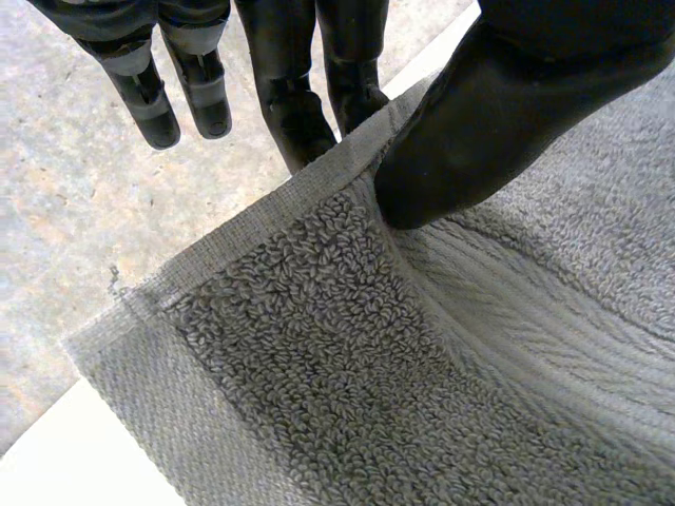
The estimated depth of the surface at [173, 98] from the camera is 20.6 inches.
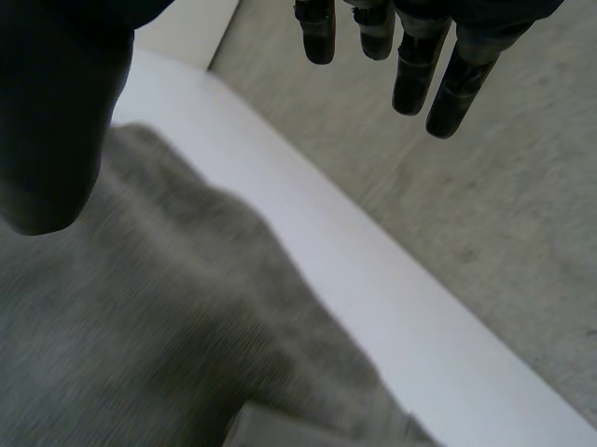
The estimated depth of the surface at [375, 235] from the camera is 26.7 inches.
